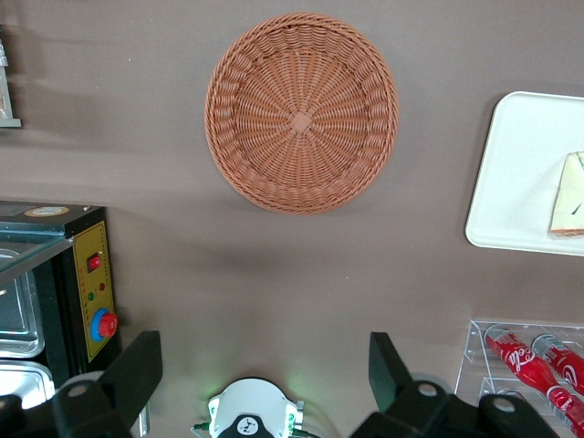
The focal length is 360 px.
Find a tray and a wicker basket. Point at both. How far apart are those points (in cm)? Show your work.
Tray: at (536, 128), depth ≈ 58.3 cm
Wicker basket: at (301, 105), depth ≈ 57.0 cm
Difference in the image plane ≈ 39.0 cm
Depth difference = 58.3 − 57.0 = 1.3 cm
Distance = √(difference in the image plane² + depth difference²) = √(39.0² + 1.3²) = 39.0 cm
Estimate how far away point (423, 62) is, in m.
0.558
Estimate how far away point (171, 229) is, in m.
0.651
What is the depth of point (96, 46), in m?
0.560
